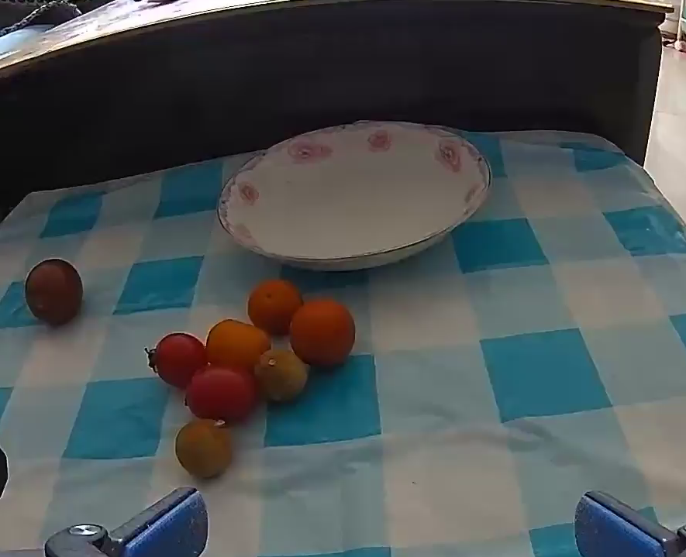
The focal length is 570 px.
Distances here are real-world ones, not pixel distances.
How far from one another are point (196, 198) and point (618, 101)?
1.154 feet

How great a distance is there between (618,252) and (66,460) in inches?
13.25

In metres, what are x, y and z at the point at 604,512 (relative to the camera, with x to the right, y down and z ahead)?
(0.053, 0.047, 0.102)

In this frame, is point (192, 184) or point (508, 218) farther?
point (192, 184)

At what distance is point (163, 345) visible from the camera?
0.28m

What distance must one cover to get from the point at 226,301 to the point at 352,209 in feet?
0.35

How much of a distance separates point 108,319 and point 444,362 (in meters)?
0.21

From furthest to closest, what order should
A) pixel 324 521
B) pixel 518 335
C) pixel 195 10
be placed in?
1. pixel 195 10
2. pixel 518 335
3. pixel 324 521

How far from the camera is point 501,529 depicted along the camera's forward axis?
201mm

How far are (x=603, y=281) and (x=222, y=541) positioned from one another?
246 mm

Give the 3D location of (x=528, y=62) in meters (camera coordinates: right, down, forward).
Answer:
(0.140, -0.173, 0.413)

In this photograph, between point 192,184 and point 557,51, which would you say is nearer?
point 557,51

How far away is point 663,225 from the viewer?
0.34 m

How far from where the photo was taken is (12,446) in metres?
0.27

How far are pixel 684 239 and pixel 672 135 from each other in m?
1.06

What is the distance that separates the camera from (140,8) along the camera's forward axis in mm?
538

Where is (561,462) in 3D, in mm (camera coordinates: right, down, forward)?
(92, 76, 220)

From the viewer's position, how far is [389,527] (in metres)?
0.21

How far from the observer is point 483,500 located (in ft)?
0.70

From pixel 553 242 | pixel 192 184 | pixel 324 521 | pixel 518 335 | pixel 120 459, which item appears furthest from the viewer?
pixel 192 184

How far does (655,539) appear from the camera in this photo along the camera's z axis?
0.08 metres

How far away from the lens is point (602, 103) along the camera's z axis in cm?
42.8

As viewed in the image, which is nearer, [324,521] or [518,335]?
[324,521]
